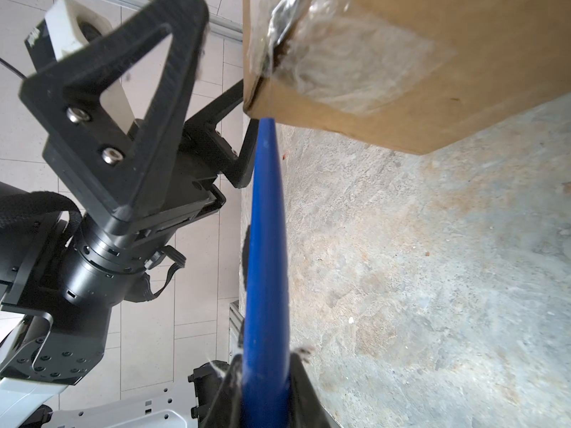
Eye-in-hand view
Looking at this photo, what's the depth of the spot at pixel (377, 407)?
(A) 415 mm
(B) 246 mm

B

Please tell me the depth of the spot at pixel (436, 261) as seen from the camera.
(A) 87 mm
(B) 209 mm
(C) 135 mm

B

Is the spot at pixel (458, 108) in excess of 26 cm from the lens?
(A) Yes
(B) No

B

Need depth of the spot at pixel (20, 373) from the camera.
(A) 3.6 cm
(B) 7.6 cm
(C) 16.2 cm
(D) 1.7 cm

C

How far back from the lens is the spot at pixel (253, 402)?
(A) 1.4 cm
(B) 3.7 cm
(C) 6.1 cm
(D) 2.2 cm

C

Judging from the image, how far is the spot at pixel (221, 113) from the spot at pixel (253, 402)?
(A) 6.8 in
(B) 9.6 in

A

